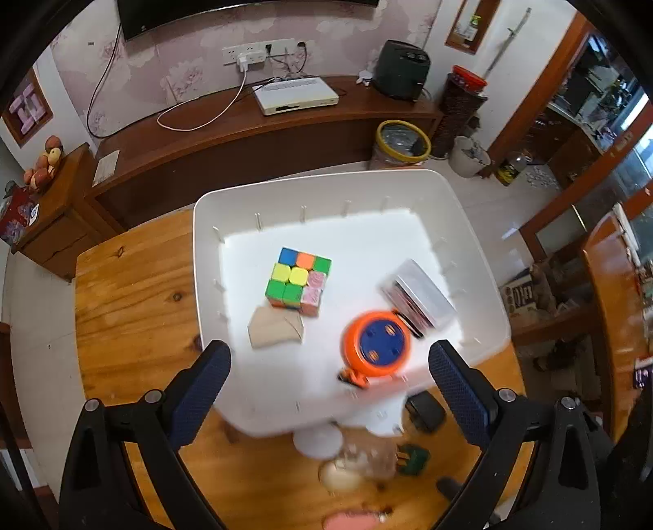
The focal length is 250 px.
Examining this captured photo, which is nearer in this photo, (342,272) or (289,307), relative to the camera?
(289,307)

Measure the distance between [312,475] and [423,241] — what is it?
0.352 meters

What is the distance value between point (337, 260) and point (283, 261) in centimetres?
9.2

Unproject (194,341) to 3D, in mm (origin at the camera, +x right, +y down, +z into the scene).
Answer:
(-160, 83, 263)

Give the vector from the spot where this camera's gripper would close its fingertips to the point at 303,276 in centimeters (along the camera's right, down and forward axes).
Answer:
(-2.3, -3.1, 11.9)

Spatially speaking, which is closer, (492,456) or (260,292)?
(492,456)

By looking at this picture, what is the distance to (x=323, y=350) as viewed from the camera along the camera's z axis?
0.279 m

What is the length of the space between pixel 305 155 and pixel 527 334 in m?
1.178

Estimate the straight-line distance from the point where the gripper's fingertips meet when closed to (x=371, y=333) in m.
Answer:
0.141

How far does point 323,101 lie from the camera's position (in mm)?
853

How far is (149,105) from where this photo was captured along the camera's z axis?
751mm

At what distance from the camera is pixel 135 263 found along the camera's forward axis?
0.930 ft

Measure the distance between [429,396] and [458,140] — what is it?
156.6 centimetres

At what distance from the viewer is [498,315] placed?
240mm

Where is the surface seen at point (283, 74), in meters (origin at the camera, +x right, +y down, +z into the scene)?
(-0.213, -0.965, 0.928)

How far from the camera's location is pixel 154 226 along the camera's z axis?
30.7 centimetres

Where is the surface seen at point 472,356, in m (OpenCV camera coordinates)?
(0.156, 0.091, 0.226)

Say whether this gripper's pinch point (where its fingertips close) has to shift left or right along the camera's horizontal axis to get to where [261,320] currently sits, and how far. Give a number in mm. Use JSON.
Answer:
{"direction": "left", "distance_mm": 70}

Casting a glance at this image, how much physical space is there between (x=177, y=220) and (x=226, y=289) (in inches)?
5.53

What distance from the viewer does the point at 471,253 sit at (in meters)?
0.272

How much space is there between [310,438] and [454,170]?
5.349ft

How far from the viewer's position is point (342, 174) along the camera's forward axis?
26.9cm

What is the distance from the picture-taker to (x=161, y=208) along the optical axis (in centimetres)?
97.0

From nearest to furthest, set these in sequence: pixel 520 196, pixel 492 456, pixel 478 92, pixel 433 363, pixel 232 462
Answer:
pixel 492 456, pixel 433 363, pixel 232 462, pixel 478 92, pixel 520 196

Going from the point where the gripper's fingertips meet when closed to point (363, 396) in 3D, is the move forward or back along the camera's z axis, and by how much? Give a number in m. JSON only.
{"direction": "forward", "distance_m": 0.094}

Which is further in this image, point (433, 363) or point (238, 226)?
point (238, 226)

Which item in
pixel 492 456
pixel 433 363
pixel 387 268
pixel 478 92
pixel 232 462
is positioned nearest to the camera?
pixel 492 456
